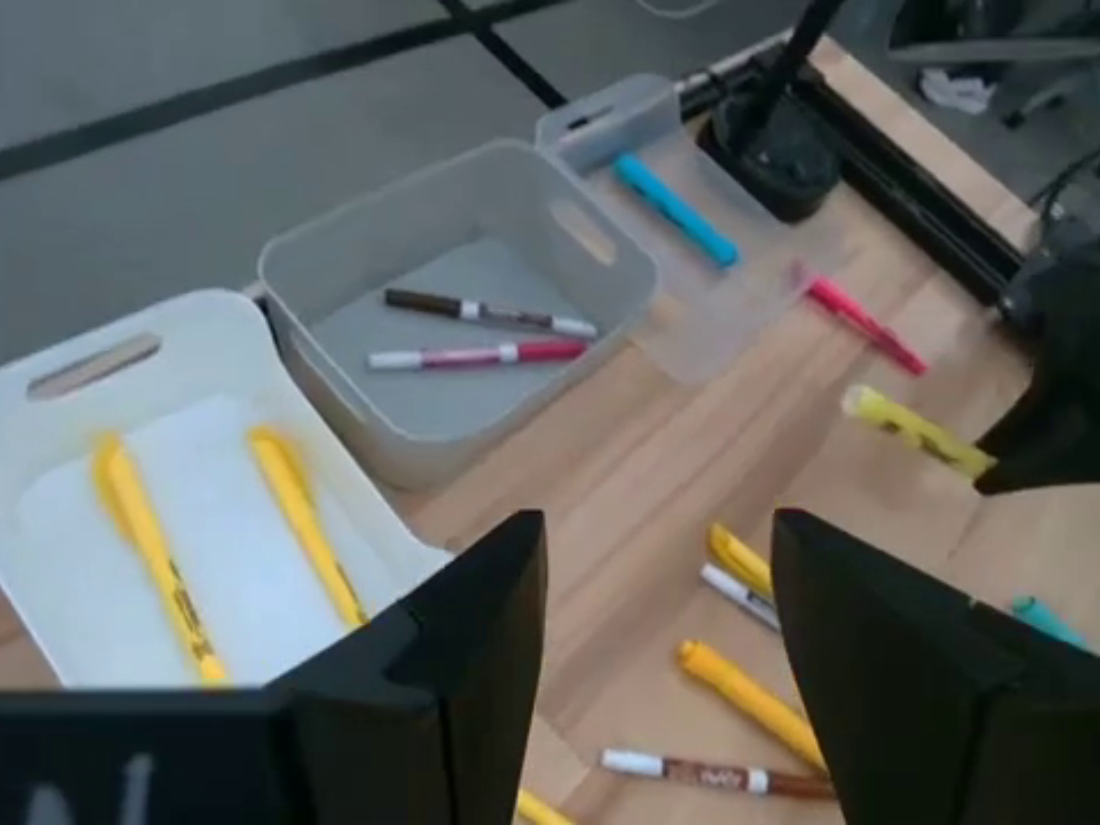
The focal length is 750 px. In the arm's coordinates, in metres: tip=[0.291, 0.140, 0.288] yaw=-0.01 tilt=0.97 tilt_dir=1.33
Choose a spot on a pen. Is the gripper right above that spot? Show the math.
Pen: at (766, 782)
Spot straight below the gripper: (422, 796)
Offset right in the image ~ 0.176 m
Offset up in the image ~ 0.012 m
Image right, in the arm's axes = (cos(yaw), sin(yaw)) = (cos(-0.01), sin(-0.01)) = (1.000, -0.010)
Image up, in the arm's axes = (-sin(yaw), cos(yaw)) = (0.010, 1.000)
Move = offset right * image right + offset up * image up = 0.176 * (1.000, -0.010) + 0.012 * (0.010, 1.000) = (0.176, 0.010) m
New position = tip + move = (0.291, 0.140) + (0.176, 0.010) = (0.467, 0.150) m
Distance to move = sqrt(0.176**2 + 0.010**2) = 0.176 m
Lined up (within 0.02 m)? 0.176 >= 0.02, so no
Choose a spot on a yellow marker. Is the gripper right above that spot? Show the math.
Yellow marker: at (700, 661)
Spot straight below the gripper: (422, 796)
Offset right in the image ~ 0.139 m
Offset up in the image ~ 0.070 m
Image right, in the arm's axes = (cos(yaw), sin(yaw)) = (cos(-0.01), sin(-0.01)) = (1.000, -0.010)
Image up, in the arm's axes = (-sin(yaw), cos(yaw)) = (0.010, 1.000)
Move = offset right * image right + offset up * image up = 0.139 * (1.000, -0.010) + 0.070 * (0.010, 1.000) = (0.140, 0.069) m
New position = tip + move = (0.291, 0.140) + (0.140, 0.069) = (0.431, 0.209) m
Distance to move = sqrt(0.140**2 + 0.069**2) = 0.156 m
Lined up (within 0.02 m)? 0.156 >= 0.02, so no
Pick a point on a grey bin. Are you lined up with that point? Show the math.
Grey bin: at (486, 230)
Spot straight below the gripper: (422, 796)
Offset right in the image ~ -0.004 m
Offset up in the image ~ 0.345 m
Image right, in the arm's axes = (cos(yaw), sin(yaw)) = (cos(-0.01), sin(-0.01)) = (1.000, -0.010)
Image up, in the arm's axes = (-sin(yaw), cos(yaw)) = (0.010, 1.000)
Move = offset right * image right + offset up * image up = -0.004 * (1.000, -0.010) + 0.345 * (0.010, 1.000) = (-0.001, 0.345) m
New position = tip + move = (0.291, 0.140) + (-0.001, 0.345) = (0.290, 0.485) m
Distance to move = sqrt((-0.001)**2 + 0.345**2) = 0.345 m
Lined up (within 0.02 m)? 0.345 >= 0.02, so no
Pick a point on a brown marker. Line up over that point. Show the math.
Brown marker: at (404, 299)
Spot straight below the gripper: (422, 796)
Offset right in the image ~ -0.050 m
Offset up in the image ~ 0.271 m
Image right, in the arm's axes = (cos(yaw), sin(yaw)) = (cos(-0.01), sin(-0.01)) = (1.000, -0.010)
Image up, in the arm's axes = (-sin(yaw), cos(yaw)) = (0.010, 1.000)
Move = offset right * image right + offset up * image up = -0.050 * (1.000, -0.010) + 0.271 * (0.010, 1.000) = (-0.047, 0.272) m
New position = tip + move = (0.291, 0.140) + (-0.047, 0.272) = (0.244, 0.412) m
Distance to move = sqrt((-0.047)**2 + 0.272**2) = 0.276 m
Already lined up (within 0.02 m)? 0.276 >= 0.02, so no
